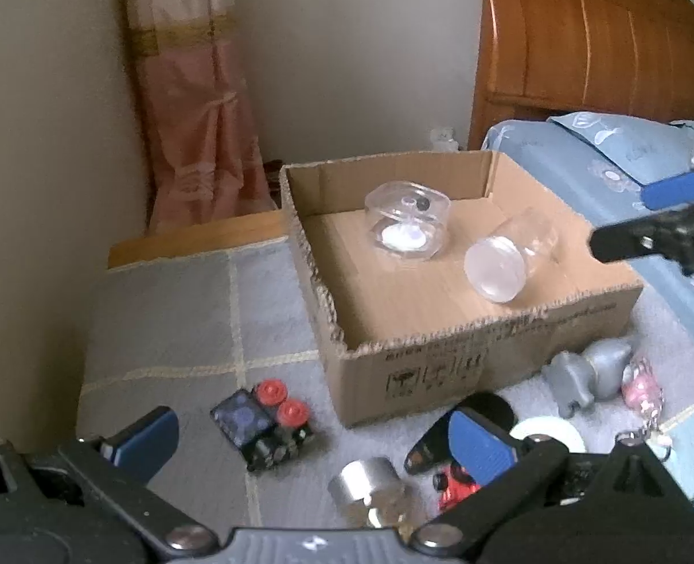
- the spot at x=339, y=432–the silver cylinder at pixel x=365, y=490 distance: 6.9 centimeters
- the spot at x=265, y=398 camera depth: 25.4 centimeters
- closest between the silver cylinder at pixel x=365, y=490 and the spot at x=100, y=208: The silver cylinder at pixel x=365, y=490
- camera range to the spot at x=152, y=126: 81.2 centimeters
- the spot at x=339, y=432 z-depth: 26.7 centimeters
- distance between the spot at x=452, y=36 and the spot at x=525, y=348: 117.0 centimeters
- measured depth of the spot at x=393, y=217: 37.4 centimeters
- the spot at x=525, y=348 depth from viewpoint: 26.7 centimeters
